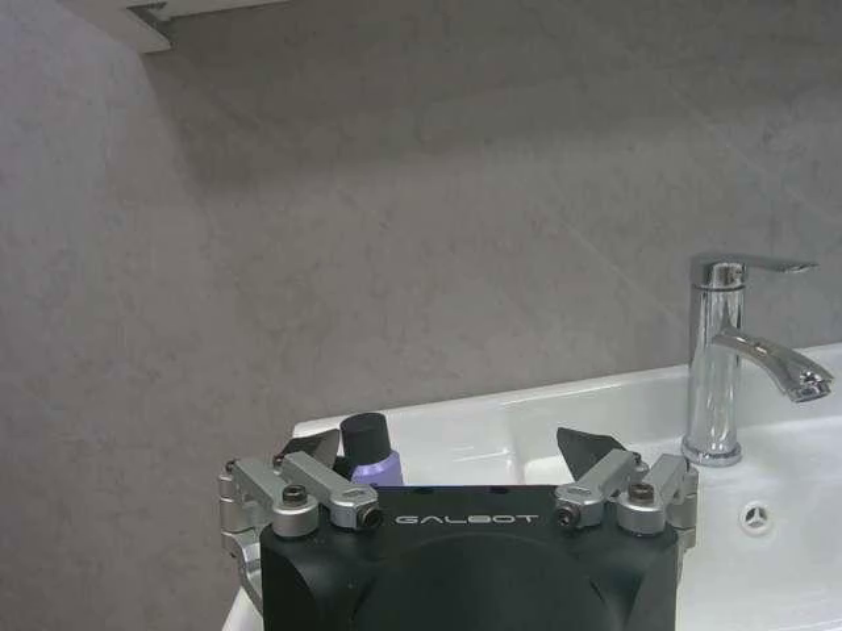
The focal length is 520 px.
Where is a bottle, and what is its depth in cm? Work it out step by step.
Pixel: (372, 450)
Opposite edges: (345, 455), (391, 447)
Size in the image = sqrt((391 - 345)^2 + (455 - 447)^2) = 47 px
Real size: about 3.3 cm
Depth = focal length * real size / size in the image = 520 * 3.3 / 47 = 36.5 cm
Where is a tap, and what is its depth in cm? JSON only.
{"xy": [721, 362], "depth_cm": 44.7}
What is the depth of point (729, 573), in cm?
43.2
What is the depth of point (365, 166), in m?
0.487
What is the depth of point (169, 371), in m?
0.525
